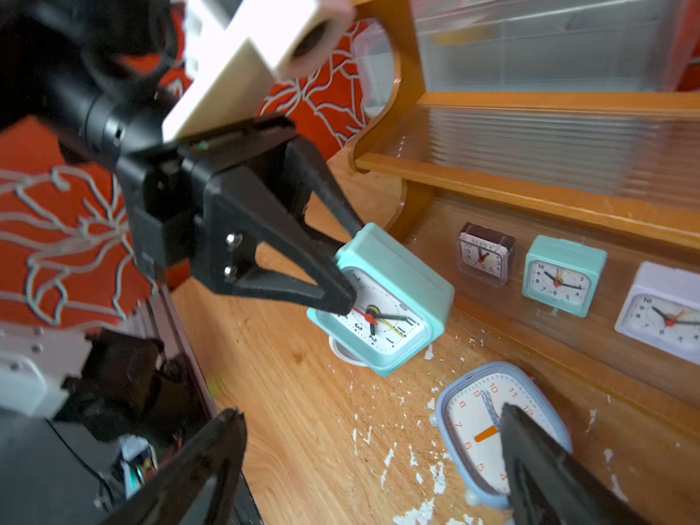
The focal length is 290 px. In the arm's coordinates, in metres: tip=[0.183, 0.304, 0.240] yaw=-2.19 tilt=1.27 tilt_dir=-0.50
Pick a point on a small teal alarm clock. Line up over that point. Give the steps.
Small teal alarm clock: at (397, 318)
Where the gripper would land: (461, 515)
Gap right in the image ≈ 0.005 m, ignoring height (the point only appears left of the landing spot because of the viewpoint)
Gap up in the image ≈ 0.049 m
Image right, in the arm's axes = (cos(yaw), sin(yaw)) = (cos(-2.19), sin(-2.19)) = (-0.580, -0.814)
Image up, in the arm's axes = (-sin(yaw), cos(yaw)) = (0.814, -0.580)
Move = gap right × image right + gap up × image up = 0.005 × (-0.580, -0.814) + 0.049 × (0.814, -0.580) = (0.037, -0.032) m
Goal = tip + move = (0.183, 0.304) + (0.037, -0.032) = (0.220, 0.272) m
Length of the move = √(0.037² + (-0.032)²) = 0.049 m
Already lined up (within 0.02 m)? 0.049 ≥ 0.02, so no
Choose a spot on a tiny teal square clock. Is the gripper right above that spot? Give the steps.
Tiny teal square clock: at (564, 265)
Where the gripper would land: (461, 515)
Gap right in the image ≈ 0.134 m
Gap up in the image ≈ 0.156 m
Image right, in the arm's axes = (cos(yaw), sin(yaw)) = (cos(-2.19), sin(-2.19)) = (-0.580, -0.814)
Image up, in the arm's axes = (-sin(yaw), cos(yaw)) = (0.814, -0.580)
Move = gap right × image right + gap up × image up = 0.134 × (-0.580, -0.814) + 0.156 × (0.814, -0.580) = (0.049, -0.200) m
Goal = tip + move = (0.183, 0.304) + (0.049, -0.200) = (0.232, 0.104) m
Length of the move = √(0.049² + (-0.200)²) = 0.206 m
Lined up (within 0.02 m)? 0.206 ≥ 0.02, so no
